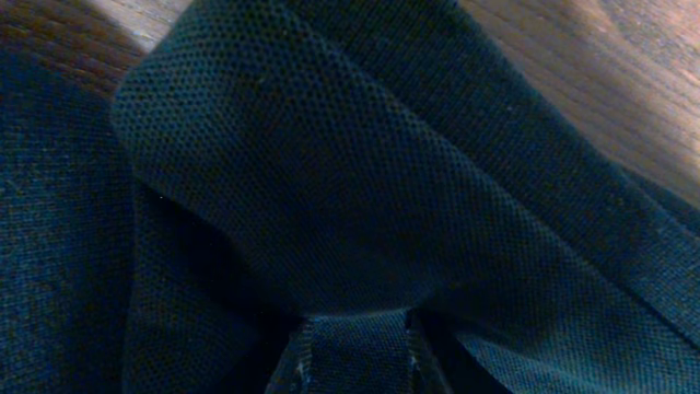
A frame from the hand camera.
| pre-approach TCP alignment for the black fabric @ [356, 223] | 0.1 inches to the right, 1.2 inches up. |
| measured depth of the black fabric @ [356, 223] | 3.2 inches. |
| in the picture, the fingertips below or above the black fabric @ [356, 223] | Below. |
